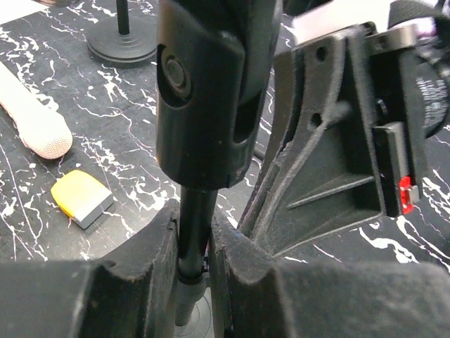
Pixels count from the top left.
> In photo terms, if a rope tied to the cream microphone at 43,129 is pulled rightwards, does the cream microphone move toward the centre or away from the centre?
toward the centre
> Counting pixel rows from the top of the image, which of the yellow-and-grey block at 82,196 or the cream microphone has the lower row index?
the cream microphone
